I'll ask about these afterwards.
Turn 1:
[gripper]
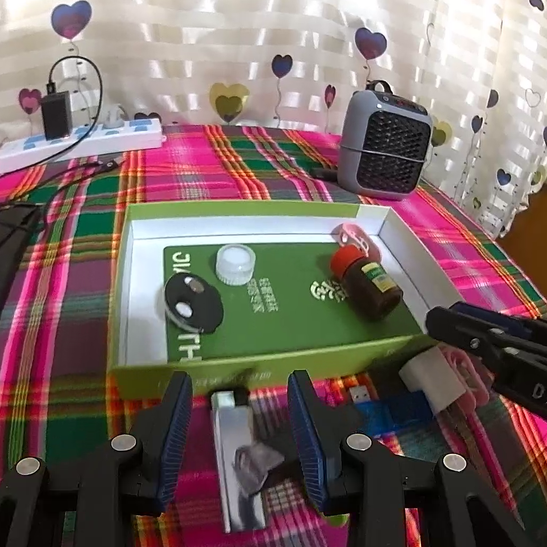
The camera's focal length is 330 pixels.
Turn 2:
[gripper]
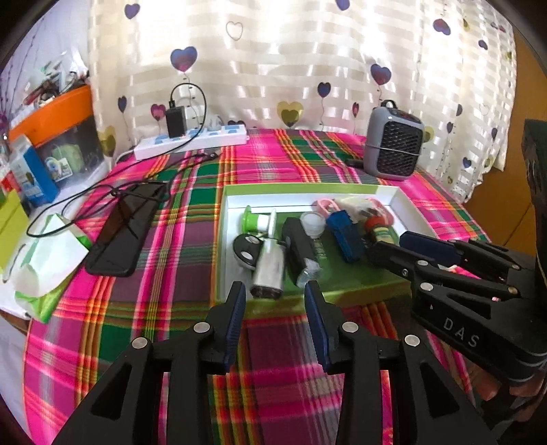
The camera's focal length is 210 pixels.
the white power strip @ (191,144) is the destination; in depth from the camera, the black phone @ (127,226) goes farther
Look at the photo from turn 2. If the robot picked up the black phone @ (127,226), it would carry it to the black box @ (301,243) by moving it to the right in the frame.
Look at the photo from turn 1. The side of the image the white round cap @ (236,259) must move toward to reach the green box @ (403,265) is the right.
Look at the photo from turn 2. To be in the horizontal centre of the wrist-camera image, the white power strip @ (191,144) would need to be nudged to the right.
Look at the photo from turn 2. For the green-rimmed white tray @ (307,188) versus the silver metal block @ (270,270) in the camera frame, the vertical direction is up.
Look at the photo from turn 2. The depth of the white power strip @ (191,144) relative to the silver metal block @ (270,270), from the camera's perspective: farther.
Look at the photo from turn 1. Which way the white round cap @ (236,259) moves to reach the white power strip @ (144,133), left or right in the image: left.
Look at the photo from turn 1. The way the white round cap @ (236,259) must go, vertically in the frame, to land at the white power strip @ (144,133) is up.
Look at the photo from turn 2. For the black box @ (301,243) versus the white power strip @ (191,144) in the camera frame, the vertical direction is down.
